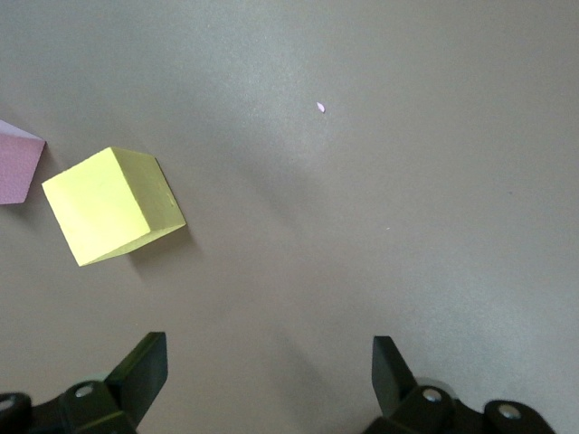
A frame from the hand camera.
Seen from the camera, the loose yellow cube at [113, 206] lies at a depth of 23.4 cm.
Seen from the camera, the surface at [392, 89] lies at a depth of 26.3 cm.
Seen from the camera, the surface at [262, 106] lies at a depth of 27.5 cm.
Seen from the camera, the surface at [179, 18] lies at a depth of 27.6 cm.
